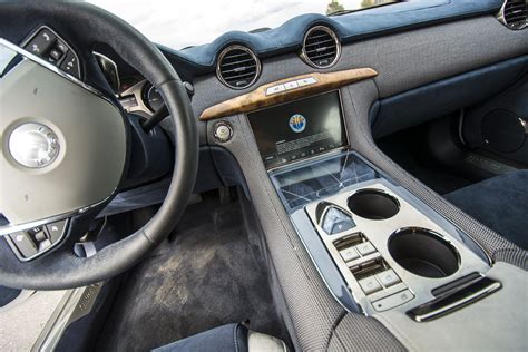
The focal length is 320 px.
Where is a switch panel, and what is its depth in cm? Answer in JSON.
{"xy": [54, 50], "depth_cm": 35.2}
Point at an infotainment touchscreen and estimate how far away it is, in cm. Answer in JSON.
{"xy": [299, 129], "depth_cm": 67.2}
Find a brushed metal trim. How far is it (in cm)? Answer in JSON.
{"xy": [382, 250], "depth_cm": 42.0}
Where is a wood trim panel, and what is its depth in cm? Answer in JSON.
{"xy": [286, 95], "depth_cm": 63.3}
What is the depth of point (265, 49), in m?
0.63
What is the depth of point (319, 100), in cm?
67.6
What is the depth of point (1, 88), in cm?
34.1
